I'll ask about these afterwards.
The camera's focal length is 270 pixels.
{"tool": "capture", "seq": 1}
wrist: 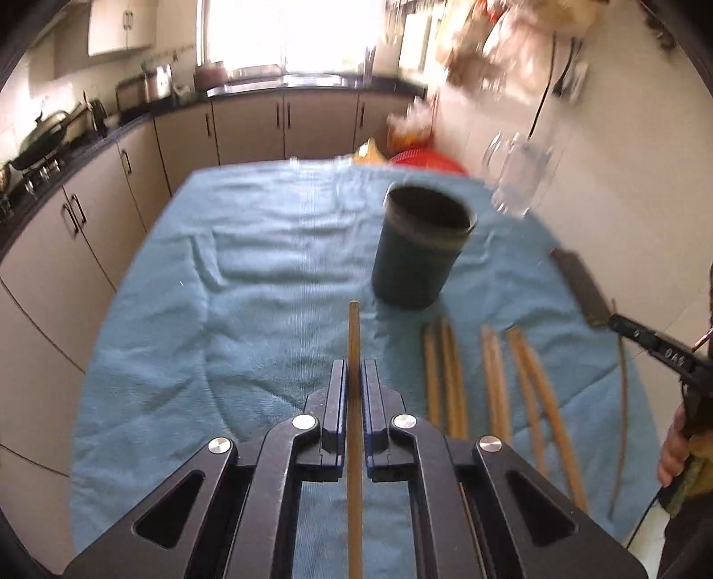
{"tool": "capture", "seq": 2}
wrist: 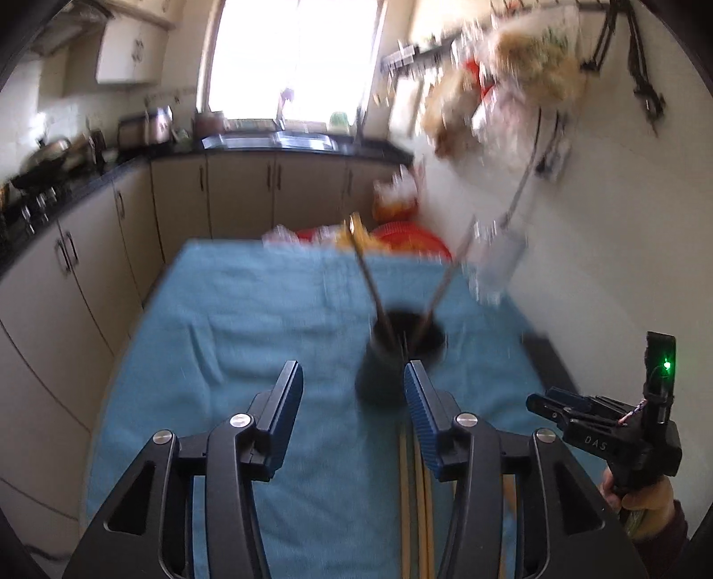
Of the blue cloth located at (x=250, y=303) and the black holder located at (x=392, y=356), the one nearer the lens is the black holder.
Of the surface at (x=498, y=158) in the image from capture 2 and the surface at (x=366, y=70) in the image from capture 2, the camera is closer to the surface at (x=498, y=158) in the image from capture 2.
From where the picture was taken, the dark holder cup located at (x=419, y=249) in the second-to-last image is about 8 in away.
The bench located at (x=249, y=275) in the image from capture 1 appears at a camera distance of 11 in.
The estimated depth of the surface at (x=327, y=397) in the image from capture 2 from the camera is 12 in.
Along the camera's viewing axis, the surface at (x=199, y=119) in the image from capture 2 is 48 in out.
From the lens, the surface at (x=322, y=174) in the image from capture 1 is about 18 in away.
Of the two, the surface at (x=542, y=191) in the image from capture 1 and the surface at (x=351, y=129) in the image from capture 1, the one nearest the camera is the surface at (x=542, y=191) in the image from capture 1.
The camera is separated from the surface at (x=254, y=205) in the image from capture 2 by 53 in.
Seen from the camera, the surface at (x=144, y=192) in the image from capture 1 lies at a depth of 39 in.
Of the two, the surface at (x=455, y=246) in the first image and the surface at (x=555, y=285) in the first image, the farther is the surface at (x=555, y=285) in the first image.
